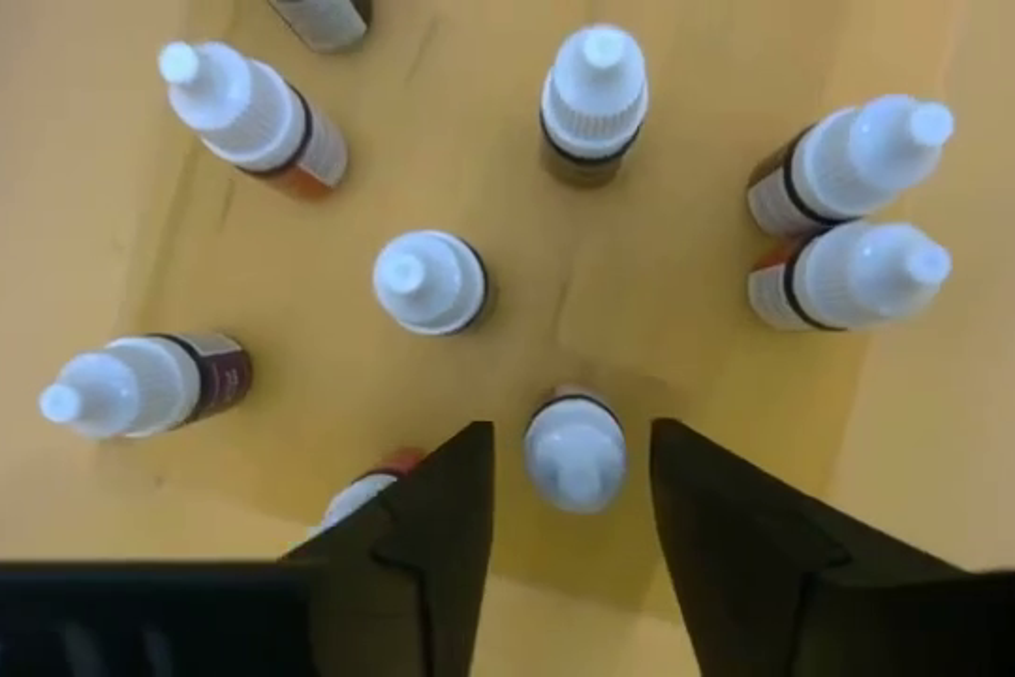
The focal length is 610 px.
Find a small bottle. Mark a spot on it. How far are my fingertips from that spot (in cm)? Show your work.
Where the fingertips would meet: at (577, 451), depth ≈ 11.0 cm
Small bottle: at (865, 153), depth ≈ 9.1 cm
Forward = object depth - fingertip depth = 9.1 - 11.0 = -1.9 cm
Right of the fingertips ≈ 4.2 cm
Down from the fingertips ≈ -4.8 cm
Total distance = √(forward² + right² + down²) = √((-1.9)² + 4.2² + (-4.8)²) = 6.7 cm
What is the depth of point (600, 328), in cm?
13.2
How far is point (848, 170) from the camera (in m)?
0.09
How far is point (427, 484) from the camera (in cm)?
7.9
